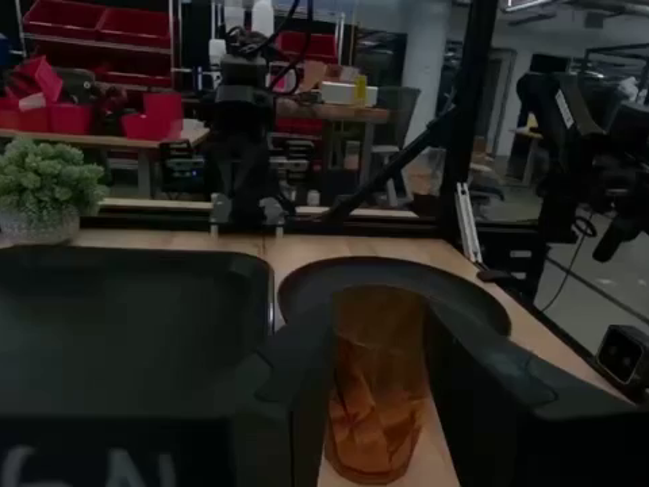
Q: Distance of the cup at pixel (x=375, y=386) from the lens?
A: 26.9 cm or so.
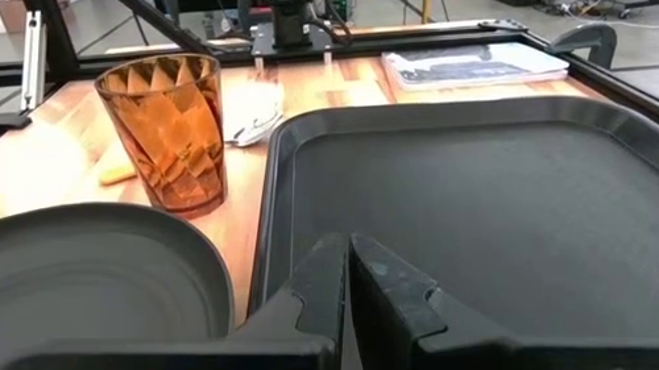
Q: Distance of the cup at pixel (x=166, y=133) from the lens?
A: 29.7 cm or so.
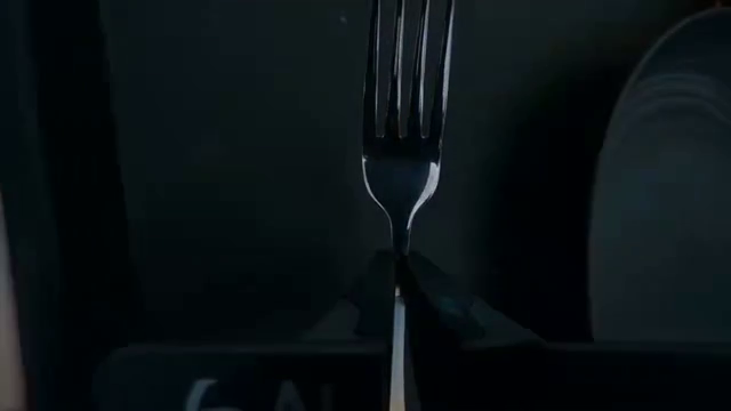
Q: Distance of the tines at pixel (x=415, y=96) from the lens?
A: 10.8 cm or so.
